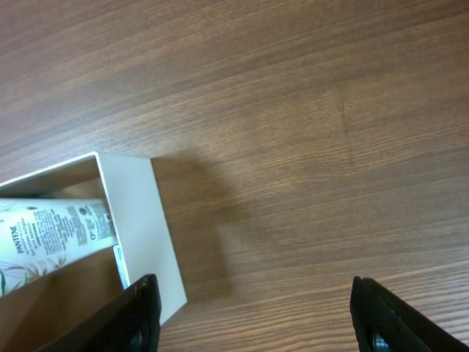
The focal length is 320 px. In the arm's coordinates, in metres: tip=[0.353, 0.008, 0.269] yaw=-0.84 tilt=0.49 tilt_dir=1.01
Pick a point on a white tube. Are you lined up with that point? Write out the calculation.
White tube: pixel (19, 238)
Spot straight below the gripper: (299, 212)
Offset right in the image ≈ -0.201 m
Offset up in the image ≈ -0.009 m
Image right, in the arm's axes = (cos(yaw), sin(yaw)) = (cos(-0.84), sin(-0.84)) = (0.667, -0.745)
Image up, in the arm's axes = (-sin(yaw), cos(yaw)) = (0.745, 0.667)
Move = offset right × image right + offset up × image up = -0.201 × (0.667, -0.745) + (-0.009) × (0.745, 0.667) = (-0.141, 0.144) m
Target = tip + move = (0.353, 0.008) + (-0.141, 0.144) = (0.212, 0.152) m
Distance to move = √((-0.141)² + 0.144²) = 0.202 m
Lined up (within 0.02 m)? 0.202 ≥ 0.02, so no
